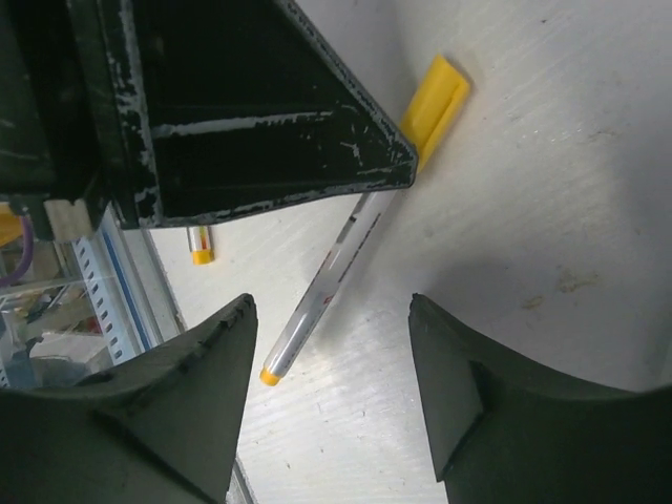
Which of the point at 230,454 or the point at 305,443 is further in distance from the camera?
the point at 305,443

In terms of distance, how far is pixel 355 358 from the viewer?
0.568 ft

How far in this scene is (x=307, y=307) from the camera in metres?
0.159

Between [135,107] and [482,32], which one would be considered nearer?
[135,107]

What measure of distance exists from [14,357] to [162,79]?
598mm

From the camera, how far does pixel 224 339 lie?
0.104 m

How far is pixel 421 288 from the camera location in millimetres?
150

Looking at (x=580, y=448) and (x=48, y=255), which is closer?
(x=580, y=448)

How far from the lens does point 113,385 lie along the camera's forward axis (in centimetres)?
6.8

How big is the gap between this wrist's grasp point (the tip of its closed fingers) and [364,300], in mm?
21

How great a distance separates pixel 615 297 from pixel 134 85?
13.1cm

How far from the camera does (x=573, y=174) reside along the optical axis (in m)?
0.116

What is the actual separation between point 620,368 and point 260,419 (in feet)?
0.553

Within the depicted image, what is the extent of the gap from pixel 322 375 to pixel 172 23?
0.486 ft

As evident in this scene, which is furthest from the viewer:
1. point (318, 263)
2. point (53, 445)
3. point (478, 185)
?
point (318, 263)

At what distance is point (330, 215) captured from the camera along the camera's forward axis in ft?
0.560

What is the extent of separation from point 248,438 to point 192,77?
0.653 feet

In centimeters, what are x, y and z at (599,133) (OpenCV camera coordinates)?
(7.2, -3.3, 11.1)

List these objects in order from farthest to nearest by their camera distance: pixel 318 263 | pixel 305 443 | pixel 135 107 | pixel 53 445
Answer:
pixel 305 443
pixel 318 263
pixel 135 107
pixel 53 445

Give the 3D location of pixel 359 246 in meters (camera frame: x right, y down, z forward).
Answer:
(0.008, -0.003, 0.152)

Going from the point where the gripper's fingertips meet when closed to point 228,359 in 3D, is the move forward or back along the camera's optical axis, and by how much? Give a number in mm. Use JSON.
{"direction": "back", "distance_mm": 41}

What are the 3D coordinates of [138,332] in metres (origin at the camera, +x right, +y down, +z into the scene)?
(-0.142, 0.055, 0.288)

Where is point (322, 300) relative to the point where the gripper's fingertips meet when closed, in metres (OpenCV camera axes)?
(-0.004, 0.000, 0.008)

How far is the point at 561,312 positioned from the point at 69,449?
0.125m

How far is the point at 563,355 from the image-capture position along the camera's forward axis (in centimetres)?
12.4

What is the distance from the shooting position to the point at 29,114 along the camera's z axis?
70mm

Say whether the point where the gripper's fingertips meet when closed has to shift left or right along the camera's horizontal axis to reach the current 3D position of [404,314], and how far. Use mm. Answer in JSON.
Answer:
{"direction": "right", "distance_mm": 27}
